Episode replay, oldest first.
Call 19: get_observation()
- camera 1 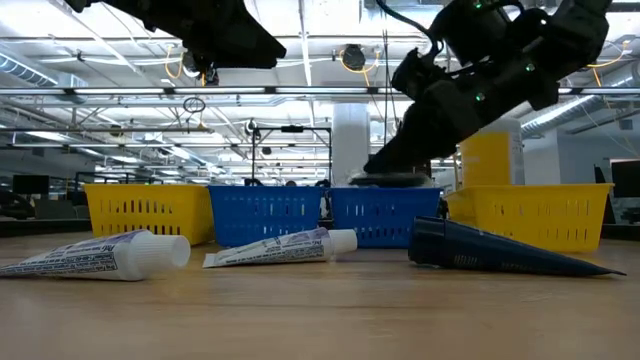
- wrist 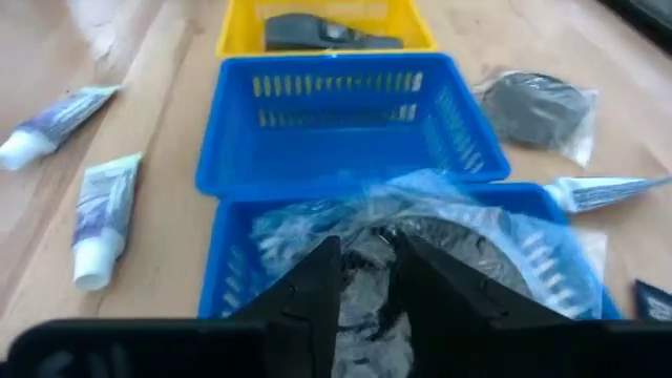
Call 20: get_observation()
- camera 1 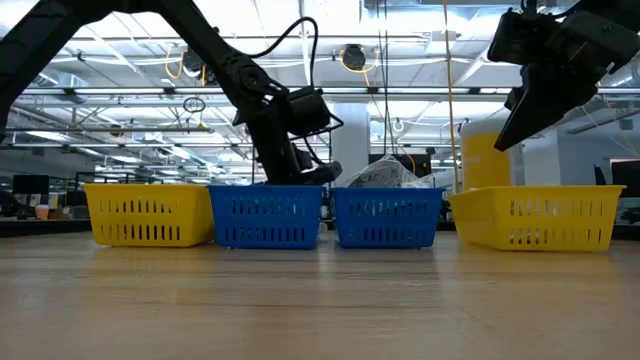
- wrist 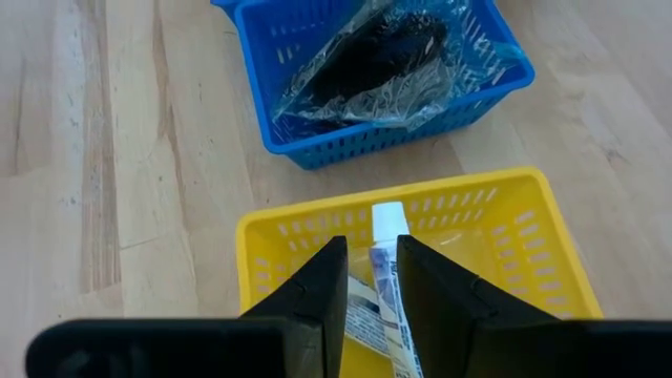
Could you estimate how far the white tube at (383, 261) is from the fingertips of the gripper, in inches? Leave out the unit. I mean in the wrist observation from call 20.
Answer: 1.7
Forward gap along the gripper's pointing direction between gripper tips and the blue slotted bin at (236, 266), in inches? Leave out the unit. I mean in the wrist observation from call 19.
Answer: 1.2
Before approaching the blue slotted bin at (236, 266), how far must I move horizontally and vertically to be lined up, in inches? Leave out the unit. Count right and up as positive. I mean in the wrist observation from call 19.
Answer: [-2.1, -1.1]
